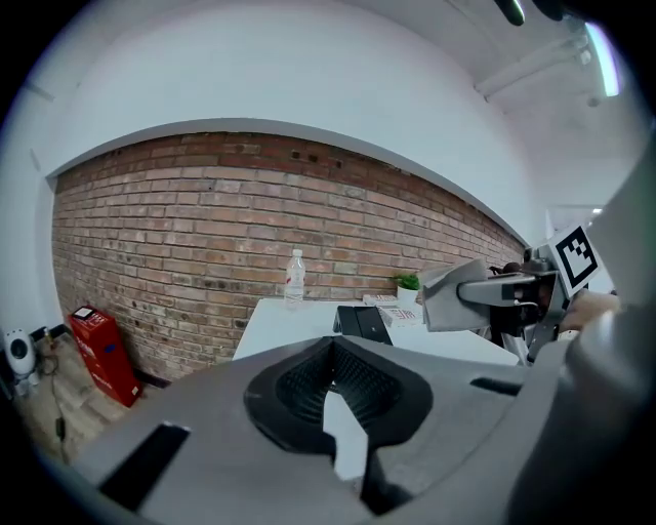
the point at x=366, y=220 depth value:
69.7 cm
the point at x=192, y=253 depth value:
53.2 cm
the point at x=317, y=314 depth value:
56.3 cm
